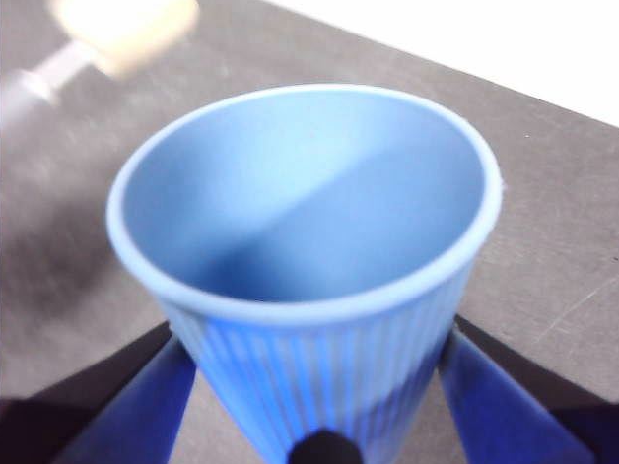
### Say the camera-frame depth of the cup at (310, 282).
Looks like 14.9 cm.

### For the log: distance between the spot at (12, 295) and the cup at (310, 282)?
About 31.0 cm, straight-line.

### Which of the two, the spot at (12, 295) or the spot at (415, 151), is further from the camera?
The more distant is the spot at (12, 295).

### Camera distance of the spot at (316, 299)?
The depth is 15.4 cm.

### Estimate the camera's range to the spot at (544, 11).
It's 57.2 cm away.

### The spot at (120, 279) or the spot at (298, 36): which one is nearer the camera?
The spot at (120, 279), by the look of it.

